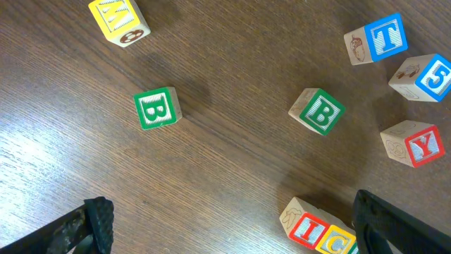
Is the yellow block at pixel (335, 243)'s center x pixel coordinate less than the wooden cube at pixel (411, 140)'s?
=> yes
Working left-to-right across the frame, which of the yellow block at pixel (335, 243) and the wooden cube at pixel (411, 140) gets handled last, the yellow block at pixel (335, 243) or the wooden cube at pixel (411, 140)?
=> the wooden cube
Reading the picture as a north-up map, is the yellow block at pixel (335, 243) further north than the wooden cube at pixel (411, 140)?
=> no
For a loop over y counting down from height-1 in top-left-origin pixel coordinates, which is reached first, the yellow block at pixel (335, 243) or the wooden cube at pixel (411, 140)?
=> the yellow block
